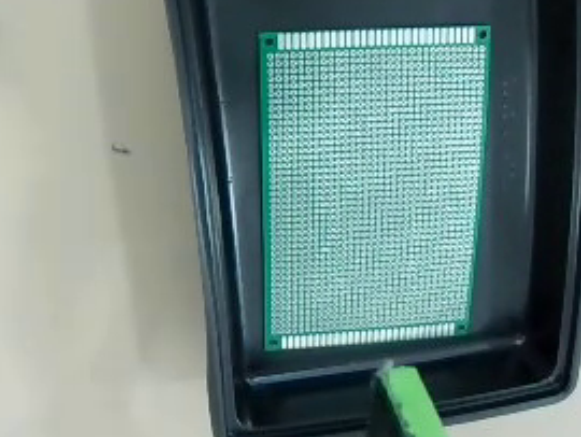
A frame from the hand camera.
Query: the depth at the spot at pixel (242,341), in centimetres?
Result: Its depth is about 27.9 centimetres.
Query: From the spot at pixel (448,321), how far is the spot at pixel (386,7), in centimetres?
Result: Looks like 12.3 centimetres.
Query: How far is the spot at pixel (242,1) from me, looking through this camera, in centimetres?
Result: It's 24.0 centimetres away.
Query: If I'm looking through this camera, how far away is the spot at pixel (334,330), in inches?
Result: 11.6 inches from the camera.
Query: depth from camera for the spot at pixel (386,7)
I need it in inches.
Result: It's about 9.7 inches away.
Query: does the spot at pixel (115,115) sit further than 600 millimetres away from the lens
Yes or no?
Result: no
